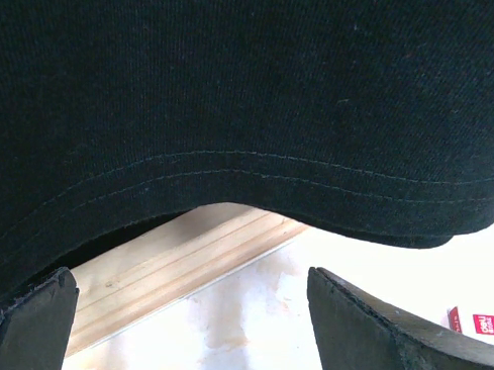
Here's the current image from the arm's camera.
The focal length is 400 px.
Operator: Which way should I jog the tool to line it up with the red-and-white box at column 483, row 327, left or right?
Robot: right
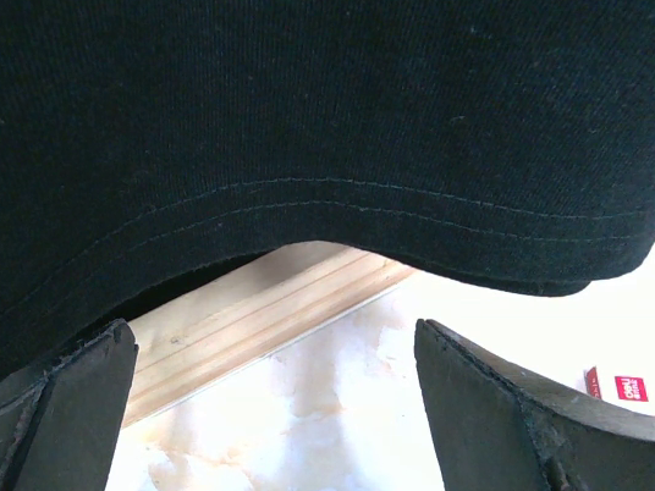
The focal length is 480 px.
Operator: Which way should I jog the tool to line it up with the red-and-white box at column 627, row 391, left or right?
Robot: right
